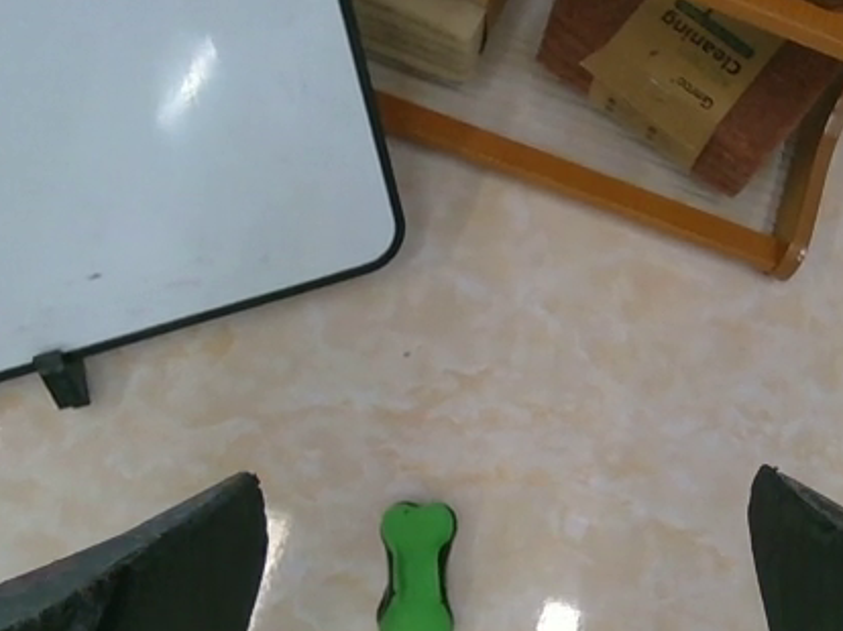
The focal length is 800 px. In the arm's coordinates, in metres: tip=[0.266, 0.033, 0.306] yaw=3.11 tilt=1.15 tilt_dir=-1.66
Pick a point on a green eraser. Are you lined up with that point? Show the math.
Green eraser: pixel (416, 577)
Going straight down, the gripper lands at: (442, 562)
Gap right in the image: about -0.014 m
Gap up in the image: about -0.008 m
Image right, in the arm's axes = (cos(yaw), sin(yaw)) = (cos(3.11), sin(3.11)) = (-1.000, 0.032)
Image up, in the arm's axes = (-sin(yaw), cos(yaw)) = (-0.032, -1.000)
Move = gap right * image right + gap up * image up = -0.014 * (-1.000, 0.032) + (-0.008) * (-0.032, -1.000) = (0.014, 0.008) m
New position = tip + move = (0.266, 0.033) + (0.014, 0.008) = (0.280, 0.041) m
Length of the move = sqrt(0.014^2 + 0.008^2) = 0.016 m
Lined up (within 0.02 m)? 0.016 < 0.02, so yes
